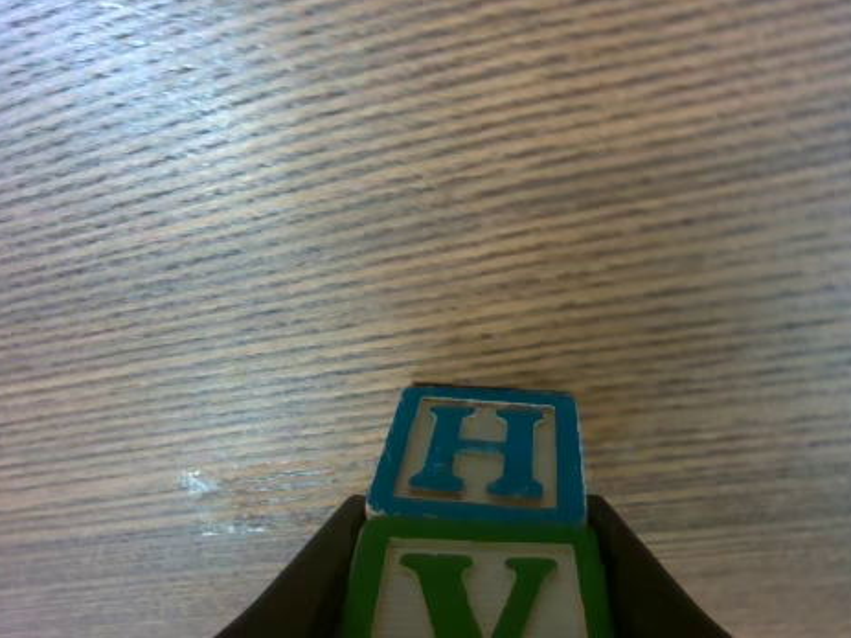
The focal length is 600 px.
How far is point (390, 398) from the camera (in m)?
0.108
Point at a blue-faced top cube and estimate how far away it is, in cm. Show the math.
Pixel: (484, 456)
Opposite edges: (385, 449), (581, 459)
Size in the image = √((581 - 385)² + (459 - 449)²) = 196 px
True size ≈ 2.8 cm
Distance from the camera = focal length × true size / size in the image = 600 × 2.8 / 196 = 8.6 cm
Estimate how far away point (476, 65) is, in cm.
8.1
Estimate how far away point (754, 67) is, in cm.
7.8
